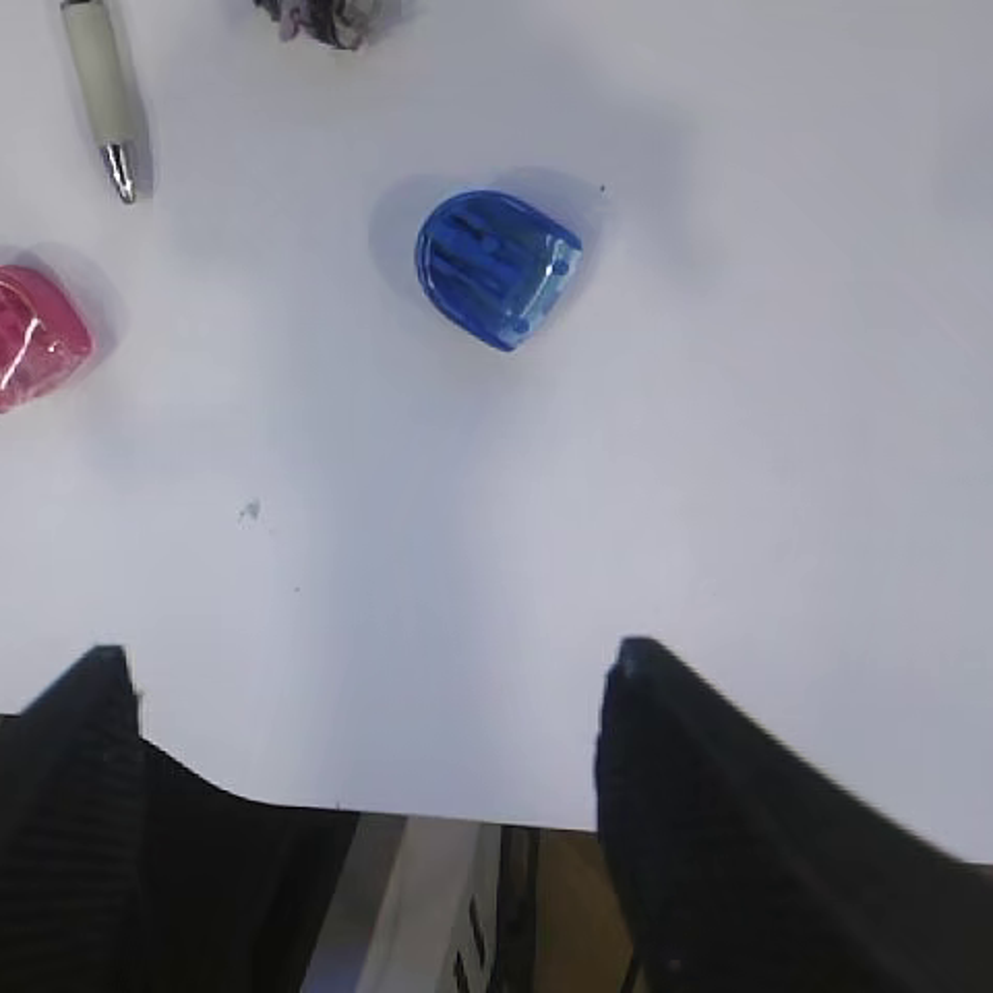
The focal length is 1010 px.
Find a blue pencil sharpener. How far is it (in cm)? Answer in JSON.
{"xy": [495, 259], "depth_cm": 26.7}
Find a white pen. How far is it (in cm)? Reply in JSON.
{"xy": [94, 81], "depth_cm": 28.3}
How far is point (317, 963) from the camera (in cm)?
72.4
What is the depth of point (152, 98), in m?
0.29
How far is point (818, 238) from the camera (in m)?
0.27
